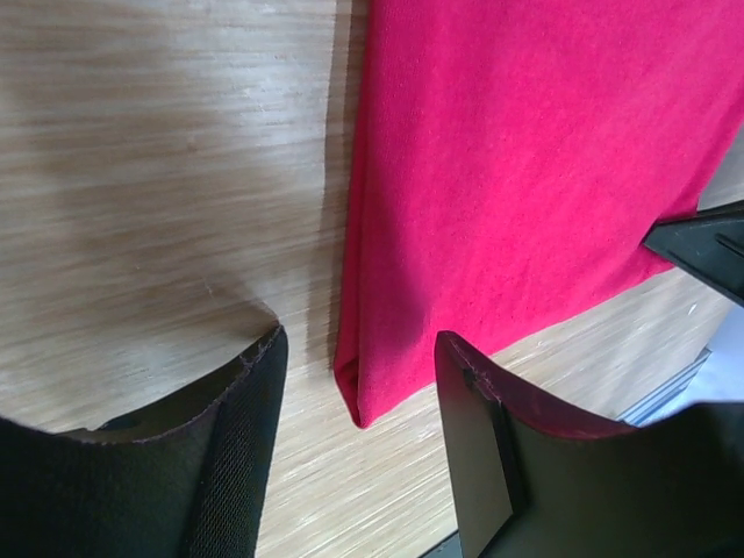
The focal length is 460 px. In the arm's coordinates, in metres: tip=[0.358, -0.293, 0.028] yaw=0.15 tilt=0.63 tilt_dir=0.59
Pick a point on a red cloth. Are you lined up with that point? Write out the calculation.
Red cloth: pixel (530, 130)
Spot straight below the gripper: (343, 317)
Offset right in the image ≈ 0.073 m
Offset up in the image ≈ 0.054 m
Image right, in the arm's axes = (cos(yaw), sin(yaw)) = (cos(0.15), sin(0.15)) = (0.989, 0.149)
Image up, in the arm's axes = (-sin(yaw), cos(yaw)) = (-0.149, 0.989)
Move = offset right × image right + offset up × image up = 0.073 × (0.989, 0.149) + 0.054 × (-0.149, 0.989) = (0.064, 0.064) m
New position = tip + move = (0.358, -0.293) + (0.064, 0.064) = (0.422, -0.229) m
Distance to move = √(0.064² + 0.064²) = 0.091 m
Lined up (within 0.02 m)? 0.091 ≥ 0.02, so no
